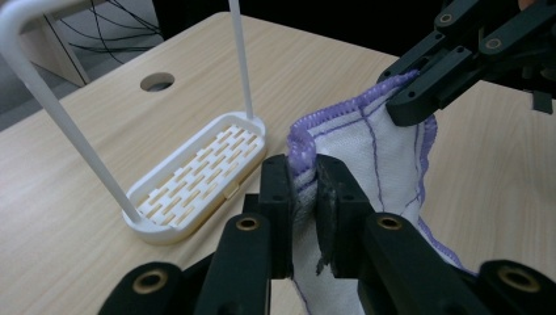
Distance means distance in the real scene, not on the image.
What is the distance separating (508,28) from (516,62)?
1.5 centimetres

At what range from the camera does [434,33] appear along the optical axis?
140 millimetres

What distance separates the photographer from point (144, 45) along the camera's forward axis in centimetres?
173.2

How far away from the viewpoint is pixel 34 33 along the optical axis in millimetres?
1351

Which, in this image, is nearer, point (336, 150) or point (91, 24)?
point (336, 150)

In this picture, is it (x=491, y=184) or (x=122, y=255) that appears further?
(x=491, y=184)

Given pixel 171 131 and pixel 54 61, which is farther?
pixel 54 61

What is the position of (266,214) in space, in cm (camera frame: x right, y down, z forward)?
(-0.3, 1.5, 7.4)

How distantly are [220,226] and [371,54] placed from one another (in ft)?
1.188

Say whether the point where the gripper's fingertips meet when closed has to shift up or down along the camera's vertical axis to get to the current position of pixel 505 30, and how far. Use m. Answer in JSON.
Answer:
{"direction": "up", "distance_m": 0.061}

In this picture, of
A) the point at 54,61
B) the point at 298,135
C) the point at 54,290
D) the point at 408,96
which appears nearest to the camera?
the point at 298,135

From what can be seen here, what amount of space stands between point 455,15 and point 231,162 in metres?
0.219

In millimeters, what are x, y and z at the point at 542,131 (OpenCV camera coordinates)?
(317, -31, 339)

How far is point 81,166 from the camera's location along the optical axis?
30.8cm

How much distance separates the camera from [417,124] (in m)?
0.150

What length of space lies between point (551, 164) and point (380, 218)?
0.361 meters

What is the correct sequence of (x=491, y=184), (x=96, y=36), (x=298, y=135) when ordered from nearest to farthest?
(x=298, y=135)
(x=491, y=184)
(x=96, y=36)

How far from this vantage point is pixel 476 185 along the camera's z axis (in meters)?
0.289

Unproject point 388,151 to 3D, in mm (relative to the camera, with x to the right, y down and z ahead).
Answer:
(54, -3, 138)

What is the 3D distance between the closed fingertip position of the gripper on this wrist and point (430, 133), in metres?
0.093

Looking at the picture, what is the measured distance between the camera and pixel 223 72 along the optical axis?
1.401 ft

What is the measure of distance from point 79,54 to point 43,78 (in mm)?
249

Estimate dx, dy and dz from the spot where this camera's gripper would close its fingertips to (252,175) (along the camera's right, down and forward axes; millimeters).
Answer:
(-36, 11, 185)

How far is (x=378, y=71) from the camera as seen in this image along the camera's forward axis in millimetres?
424

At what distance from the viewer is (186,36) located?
50.6cm

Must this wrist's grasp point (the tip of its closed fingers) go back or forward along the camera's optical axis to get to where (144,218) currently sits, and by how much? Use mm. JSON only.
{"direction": "forward", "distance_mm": 123}

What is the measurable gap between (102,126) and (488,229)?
43.2cm
